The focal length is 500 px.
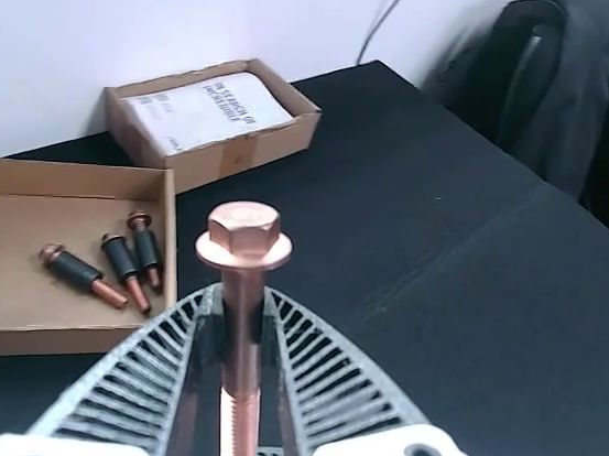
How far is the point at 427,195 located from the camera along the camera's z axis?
0.579 m

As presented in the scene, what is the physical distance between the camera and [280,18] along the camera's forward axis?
575mm

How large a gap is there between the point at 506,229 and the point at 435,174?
4.03 inches

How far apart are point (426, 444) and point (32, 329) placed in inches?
11.85

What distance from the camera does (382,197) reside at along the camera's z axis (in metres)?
0.554

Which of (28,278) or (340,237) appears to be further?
(340,237)

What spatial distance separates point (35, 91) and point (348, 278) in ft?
1.058

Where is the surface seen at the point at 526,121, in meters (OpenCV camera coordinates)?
(0.357, -0.171, 0.822)

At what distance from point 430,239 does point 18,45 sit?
0.416m

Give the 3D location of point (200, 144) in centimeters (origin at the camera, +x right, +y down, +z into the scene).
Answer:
(-9.6, -7.7, 45.8)

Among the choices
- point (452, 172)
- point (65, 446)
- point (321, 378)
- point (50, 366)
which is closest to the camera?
point (65, 446)

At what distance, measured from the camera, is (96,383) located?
9.1 cm

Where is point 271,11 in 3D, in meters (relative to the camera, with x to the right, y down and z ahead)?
(-0.037, -0.243, 0.559)

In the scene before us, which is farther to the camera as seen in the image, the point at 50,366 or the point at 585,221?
the point at 585,221

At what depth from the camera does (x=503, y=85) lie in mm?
862

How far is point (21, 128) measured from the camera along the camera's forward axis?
442mm

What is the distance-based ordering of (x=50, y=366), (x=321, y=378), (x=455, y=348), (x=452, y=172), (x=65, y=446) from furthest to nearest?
(x=452, y=172) → (x=455, y=348) → (x=50, y=366) → (x=321, y=378) → (x=65, y=446)

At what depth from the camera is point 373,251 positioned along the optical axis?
49.1cm

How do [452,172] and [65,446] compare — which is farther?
[452,172]

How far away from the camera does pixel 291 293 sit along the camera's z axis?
1.402 feet

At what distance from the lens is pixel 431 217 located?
1.815 feet

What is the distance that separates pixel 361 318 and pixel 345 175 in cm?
19.0

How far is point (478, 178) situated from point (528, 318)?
206 mm
